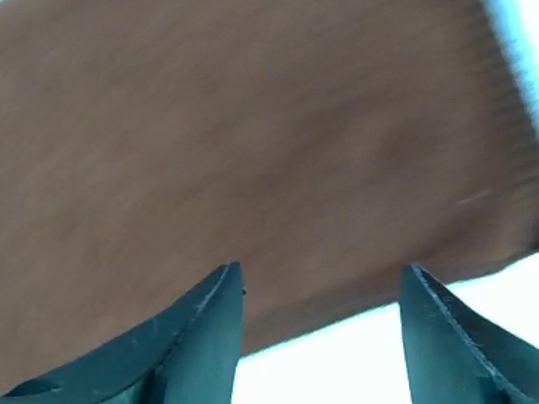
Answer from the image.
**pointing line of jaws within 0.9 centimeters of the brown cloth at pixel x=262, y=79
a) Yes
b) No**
b)

